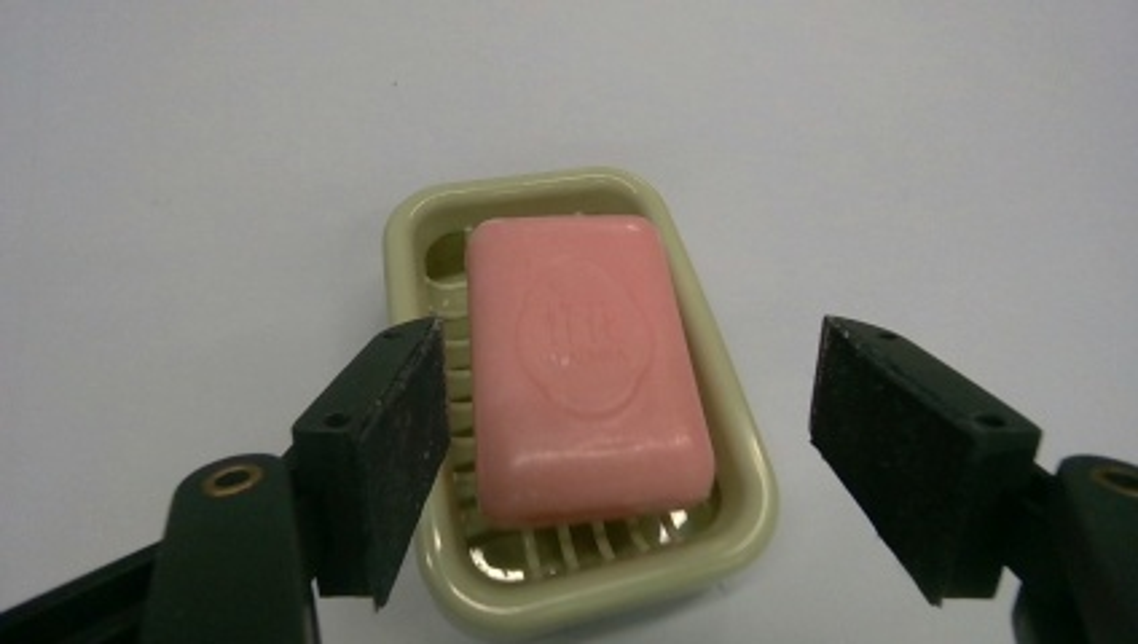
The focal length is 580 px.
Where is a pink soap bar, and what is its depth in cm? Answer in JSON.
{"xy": [591, 425], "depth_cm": 12.6}
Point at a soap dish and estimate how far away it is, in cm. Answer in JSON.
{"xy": [524, 583], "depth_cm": 12.5}
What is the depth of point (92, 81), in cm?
22.6
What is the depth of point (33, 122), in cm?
21.4
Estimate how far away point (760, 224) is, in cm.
21.7
